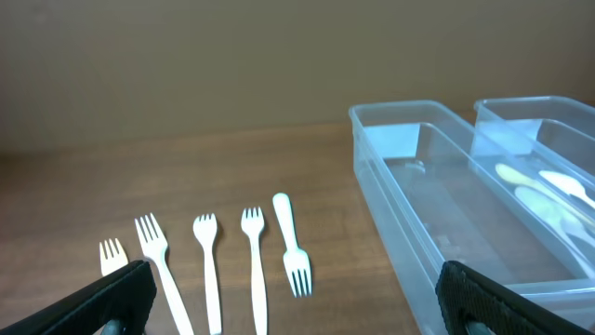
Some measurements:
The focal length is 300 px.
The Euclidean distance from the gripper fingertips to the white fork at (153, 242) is 31.6 cm.
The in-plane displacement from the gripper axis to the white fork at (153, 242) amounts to 17.0 cm to the left and 16.3 cm down.
